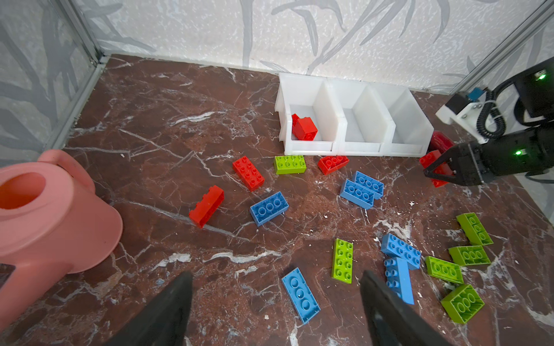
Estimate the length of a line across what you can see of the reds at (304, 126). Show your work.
Real size ≈ 4.7 cm
Edges: (304, 117), (304, 140)
Size in the image = 140 − 117 = 23 px
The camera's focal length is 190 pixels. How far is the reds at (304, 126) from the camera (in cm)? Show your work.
Distance from the camera = focal length × real size ÷ size in the image = 190 × 4.7 ÷ 23 = 38.8 cm
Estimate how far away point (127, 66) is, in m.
0.475
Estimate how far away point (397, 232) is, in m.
0.399
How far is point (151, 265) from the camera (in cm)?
29.0
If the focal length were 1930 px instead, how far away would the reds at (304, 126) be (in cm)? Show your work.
Distance from the camera = focal length × real size ÷ size in the image = 1930 × 4.7 ÷ 23 = 394.4 cm
